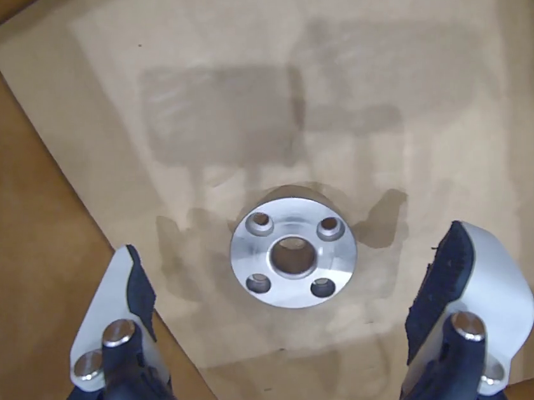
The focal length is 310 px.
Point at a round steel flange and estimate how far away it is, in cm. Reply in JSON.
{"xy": [292, 247], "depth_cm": 14.3}
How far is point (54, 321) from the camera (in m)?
0.121
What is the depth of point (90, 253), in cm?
14.8
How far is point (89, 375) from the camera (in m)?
0.075
